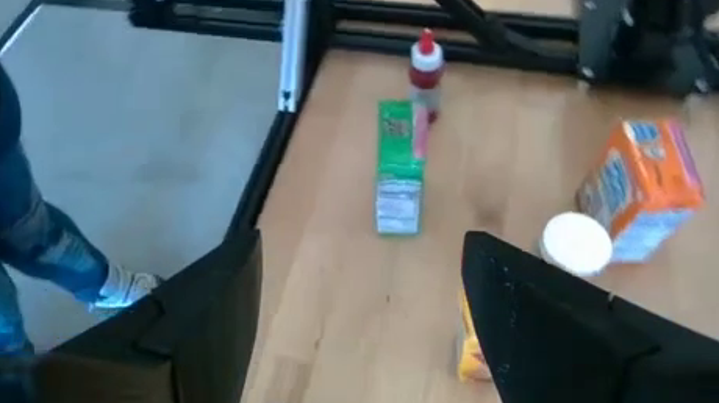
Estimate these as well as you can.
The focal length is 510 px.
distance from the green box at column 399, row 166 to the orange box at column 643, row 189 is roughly 6.8 inches
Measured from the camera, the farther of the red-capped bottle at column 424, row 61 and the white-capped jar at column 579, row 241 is the red-capped bottle.
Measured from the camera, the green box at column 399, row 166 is 15.5 inches away.
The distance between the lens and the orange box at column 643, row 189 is 14.7 inches.
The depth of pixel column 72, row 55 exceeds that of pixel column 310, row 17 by 52.3 inches.
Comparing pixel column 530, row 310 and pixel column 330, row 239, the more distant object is pixel column 330, row 239.
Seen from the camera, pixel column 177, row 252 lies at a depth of 56.9 inches.
